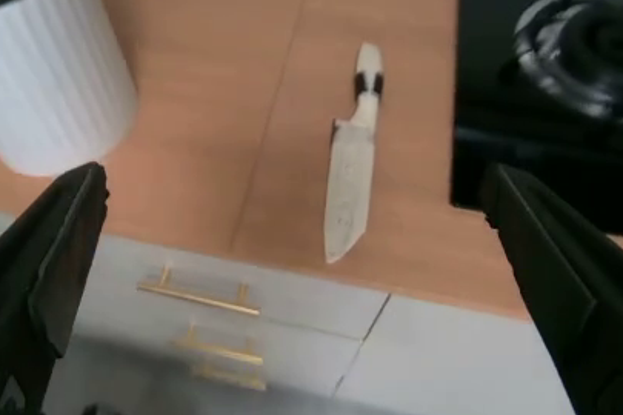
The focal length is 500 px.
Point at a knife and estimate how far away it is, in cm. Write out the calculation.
Position in the image: (351, 140)
Edges: (331, 151), (372, 155)
Size in pixels = √((372 − 331)² + (155 − 151)²) = 41 px
Actual size ≈ 4.1 cm
Depth = focal length × actual size ÷ size in pixels = 500 × 4.1 ÷ 41 = 50.0 cm
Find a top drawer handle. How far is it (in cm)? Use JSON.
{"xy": [160, 288], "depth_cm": 58.4}
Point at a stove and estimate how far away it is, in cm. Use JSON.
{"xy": [605, 48], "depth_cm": 55.3}
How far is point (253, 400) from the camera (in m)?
1.138
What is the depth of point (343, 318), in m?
0.601
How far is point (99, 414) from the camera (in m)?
1.159
